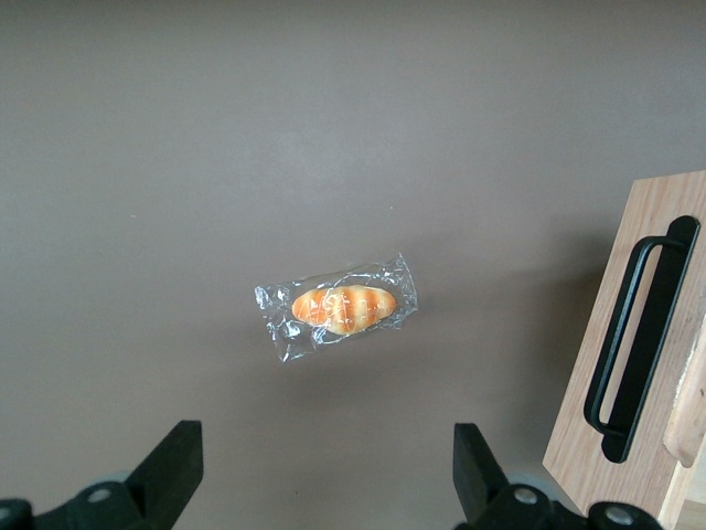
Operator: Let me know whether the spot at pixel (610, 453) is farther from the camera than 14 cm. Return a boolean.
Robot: True
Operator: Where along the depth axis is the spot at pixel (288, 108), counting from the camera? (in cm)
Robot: Approximately 53.6 cm
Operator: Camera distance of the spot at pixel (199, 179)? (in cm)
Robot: Approximately 53.9 cm
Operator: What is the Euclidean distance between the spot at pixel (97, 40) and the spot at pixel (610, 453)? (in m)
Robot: Approximately 0.688 m
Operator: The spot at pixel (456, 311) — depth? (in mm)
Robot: Approximately 580 mm
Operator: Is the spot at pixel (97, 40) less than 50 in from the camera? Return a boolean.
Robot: True
